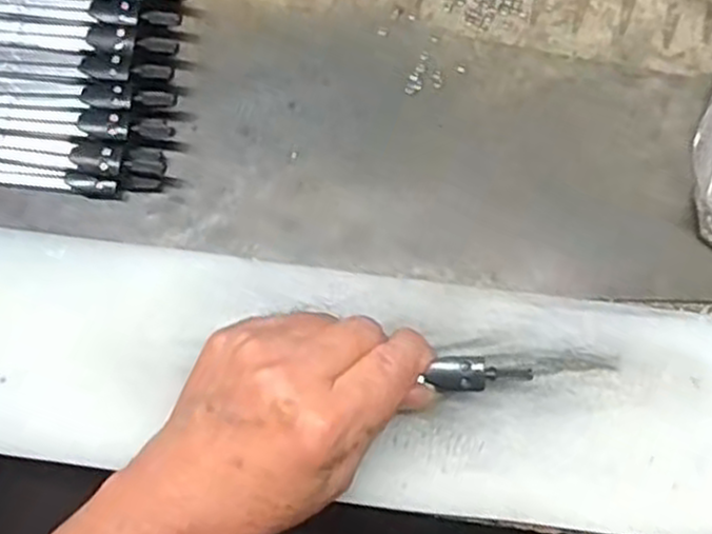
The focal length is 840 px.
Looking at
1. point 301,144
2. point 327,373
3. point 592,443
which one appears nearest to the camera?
point 327,373

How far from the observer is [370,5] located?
0.400 metres

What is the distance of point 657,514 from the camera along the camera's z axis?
1.107 ft

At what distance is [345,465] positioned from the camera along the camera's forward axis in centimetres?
31.3

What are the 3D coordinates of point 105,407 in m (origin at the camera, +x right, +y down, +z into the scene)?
(-0.104, 0.058, 0.354)

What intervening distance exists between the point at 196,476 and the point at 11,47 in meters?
0.215

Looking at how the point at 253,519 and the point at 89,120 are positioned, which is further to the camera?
the point at 89,120

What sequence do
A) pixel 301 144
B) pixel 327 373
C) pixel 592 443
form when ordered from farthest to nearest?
pixel 301 144 > pixel 592 443 > pixel 327 373

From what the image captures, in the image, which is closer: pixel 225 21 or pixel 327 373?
pixel 327 373

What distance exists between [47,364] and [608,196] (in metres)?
0.253

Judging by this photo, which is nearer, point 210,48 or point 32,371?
point 32,371

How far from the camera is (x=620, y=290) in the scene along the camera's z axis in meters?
0.364

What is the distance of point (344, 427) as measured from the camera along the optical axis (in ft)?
0.951

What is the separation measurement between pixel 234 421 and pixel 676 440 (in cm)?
18.0

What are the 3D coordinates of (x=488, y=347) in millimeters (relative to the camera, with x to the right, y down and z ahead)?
(55, 33, 353)

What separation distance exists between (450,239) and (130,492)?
16.8cm

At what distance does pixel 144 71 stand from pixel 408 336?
0.550 feet

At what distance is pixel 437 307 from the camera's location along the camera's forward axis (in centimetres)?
35.8

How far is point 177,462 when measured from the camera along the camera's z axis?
0.995ft

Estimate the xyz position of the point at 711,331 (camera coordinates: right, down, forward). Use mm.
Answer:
(151, 27, 357)

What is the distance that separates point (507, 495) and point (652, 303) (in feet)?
0.339

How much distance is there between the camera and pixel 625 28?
0.396 meters

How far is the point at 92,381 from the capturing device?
357 mm
